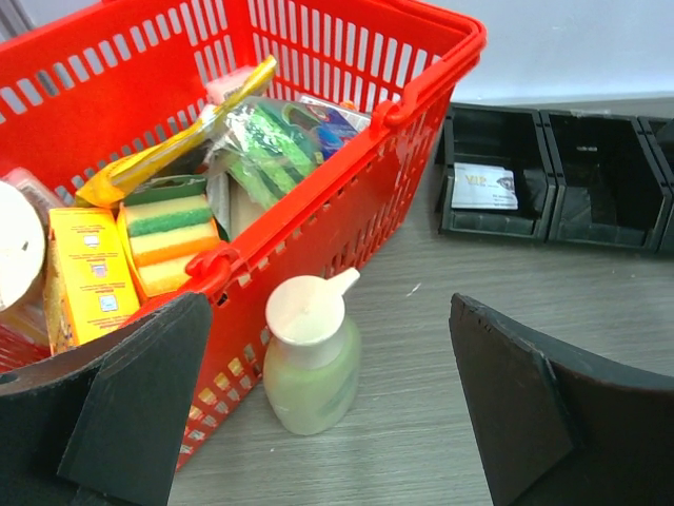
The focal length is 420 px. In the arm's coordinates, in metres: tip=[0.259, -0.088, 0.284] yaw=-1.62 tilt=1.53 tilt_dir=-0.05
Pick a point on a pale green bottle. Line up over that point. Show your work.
Pale green bottle: pixel (312, 361)
Going straight down, the gripper lands at: (335, 460)
Gap right in the picture ≈ -0.013 m
Gap up in the picture ≈ 0.028 m
Picture right, in the arm's axes = (cos(yaw), sin(yaw)) = (cos(-1.62), sin(-1.62)) = (-0.049, -0.999)
Picture up, in the arm's axes = (-sin(yaw), cos(yaw)) = (0.999, -0.049)
Move = gap right × picture right + gap up × picture up = -0.013 × (-0.049, -0.999) + 0.028 × (0.999, -0.049) = (0.029, 0.012) m
Target = tip + move = (0.259, -0.088) + (0.029, 0.012) = (0.288, -0.076) m
Length of the move = √(0.029² + 0.012²) = 0.031 m
Lined up to begin with (within 0.02 m)? 0.031 ≥ 0.02, so no
